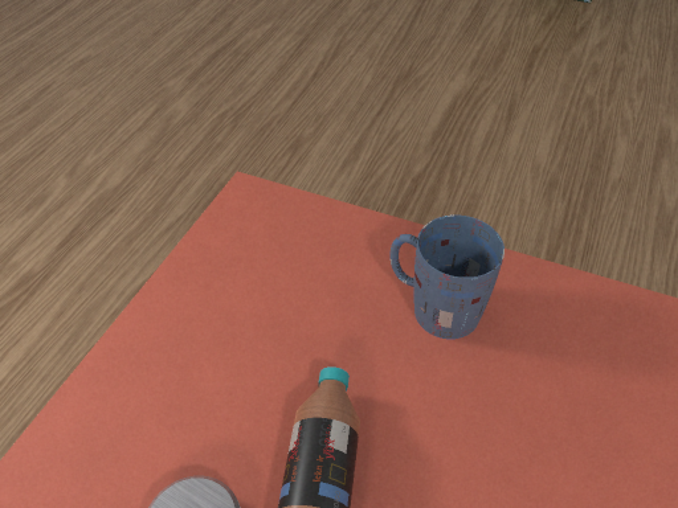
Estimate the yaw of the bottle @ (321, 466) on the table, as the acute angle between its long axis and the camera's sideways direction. 83°
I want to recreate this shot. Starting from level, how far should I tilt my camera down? 48°
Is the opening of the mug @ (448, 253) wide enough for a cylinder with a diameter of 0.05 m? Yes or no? yes
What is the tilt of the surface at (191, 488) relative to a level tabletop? 0°
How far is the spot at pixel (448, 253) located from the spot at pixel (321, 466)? 0.29 m
